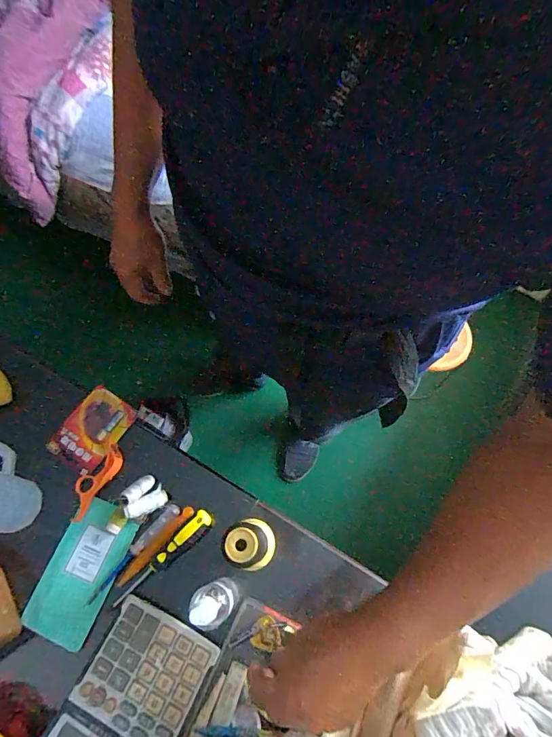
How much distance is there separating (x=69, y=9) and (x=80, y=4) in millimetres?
34

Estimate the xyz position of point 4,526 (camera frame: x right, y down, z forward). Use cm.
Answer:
(-34.5, 20.1, 51.1)

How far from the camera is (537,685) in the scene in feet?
1.31

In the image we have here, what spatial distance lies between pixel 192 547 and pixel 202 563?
0.02 meters

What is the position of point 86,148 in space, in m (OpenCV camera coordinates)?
(-0.500, -0.579, 1.059)

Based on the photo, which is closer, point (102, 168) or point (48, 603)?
point (48, 603)

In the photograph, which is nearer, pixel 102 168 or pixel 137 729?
pixel 137 729

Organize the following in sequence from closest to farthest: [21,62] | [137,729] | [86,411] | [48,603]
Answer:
[137,729] < [48,603] < [86,411] < [21,62]

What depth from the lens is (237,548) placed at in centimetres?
41.3

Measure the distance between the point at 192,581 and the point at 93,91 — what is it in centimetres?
116.2

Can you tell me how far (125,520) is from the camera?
526 millimetres

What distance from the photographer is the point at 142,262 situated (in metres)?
0.56

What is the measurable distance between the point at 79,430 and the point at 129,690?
0.32m

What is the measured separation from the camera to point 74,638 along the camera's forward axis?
18.91 inches

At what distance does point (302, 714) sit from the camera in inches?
16.22

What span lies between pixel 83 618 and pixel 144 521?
0.13m

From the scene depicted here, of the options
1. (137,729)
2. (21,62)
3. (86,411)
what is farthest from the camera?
(21,62)

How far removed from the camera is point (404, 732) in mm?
364

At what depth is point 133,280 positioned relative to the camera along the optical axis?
1.865ft

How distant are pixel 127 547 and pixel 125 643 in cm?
10.5

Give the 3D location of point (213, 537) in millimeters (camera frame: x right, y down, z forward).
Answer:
(-82, 224, 533)

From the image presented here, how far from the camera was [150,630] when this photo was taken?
476mm

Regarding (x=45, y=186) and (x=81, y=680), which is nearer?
(x=81, y=680)
